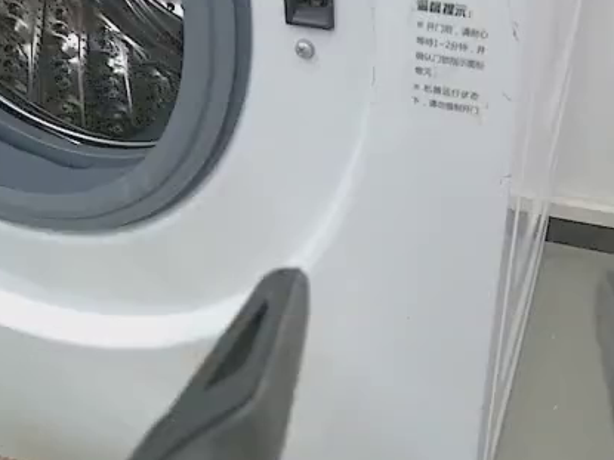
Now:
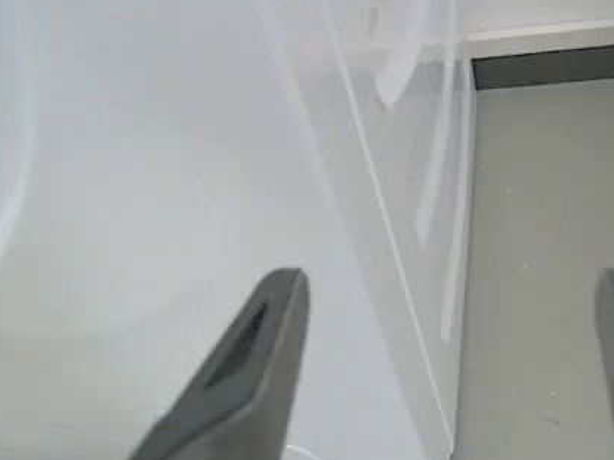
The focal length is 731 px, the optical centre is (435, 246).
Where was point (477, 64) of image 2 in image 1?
[552, 221]
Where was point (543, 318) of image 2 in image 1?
[565, 455]
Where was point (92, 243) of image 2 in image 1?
[308, 335]
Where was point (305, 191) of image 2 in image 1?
[473, 346]
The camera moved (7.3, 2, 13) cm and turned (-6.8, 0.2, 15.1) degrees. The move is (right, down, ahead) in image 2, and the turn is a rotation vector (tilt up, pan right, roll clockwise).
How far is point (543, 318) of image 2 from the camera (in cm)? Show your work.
Match in image 1: (565, 455)
Lens distortion: small
Without the rotation = (565, 455) rotated by (6.8, -0.2, -15.1) degrees = (597, 325)
Disparity in x = 597 - 543 = 54 px
Pixels from centre = 597 - 435 = 162 px
Depth = (focal length * move right - pixels from centre * move ahead) / disparity = (731 * 7.3 - 162 * 13) / 54 = (5336.3 - 2106) / 54 = 3230.3 / 54 = 59.8 cm
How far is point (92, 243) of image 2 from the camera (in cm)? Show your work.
Match in image 1: (308, 335)
Lens distortion: small
Without the rotation = (308, 335) rotated by (6.8, -0.2, -15.1) degrees = (323, 279)
Disparity in x = 323 - 92 = 231 px
Pixels from centre = 323 - 435 = -112 px
Depth = (focal length * move right - pixels from centre * move ahead) / disparity = (731 * 7.3 - (-112) * 13) / 231 = (5336.3 - (-1456)) / 231 = 6792.3 / 231 = 29.4 cm
